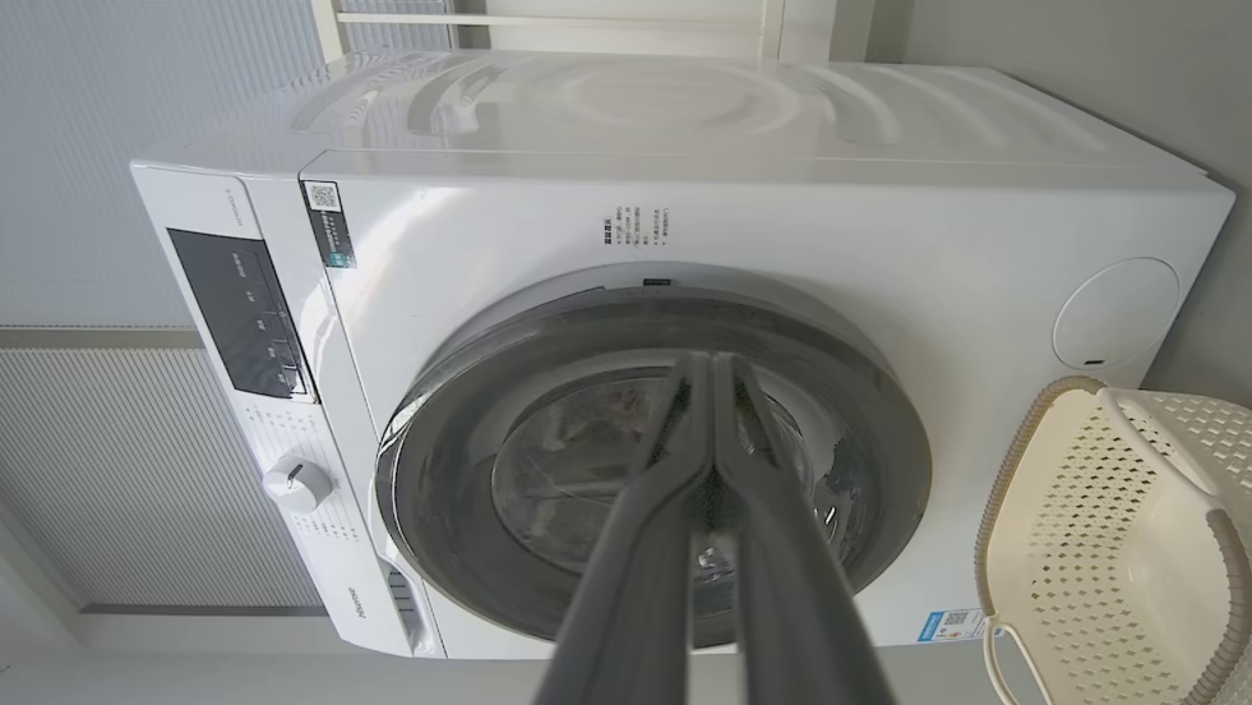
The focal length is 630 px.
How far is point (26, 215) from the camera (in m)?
1.240
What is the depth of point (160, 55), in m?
1.106
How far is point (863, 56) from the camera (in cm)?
97.7
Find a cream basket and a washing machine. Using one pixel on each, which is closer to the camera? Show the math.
Cream basket: pixel (1184, 556), depth ≈ 51.2 cm
Washing machine: pixel (470, 227), depth ≈ 41.6 cm
Depths: 41.6 < 51.2
Answer: washing machine
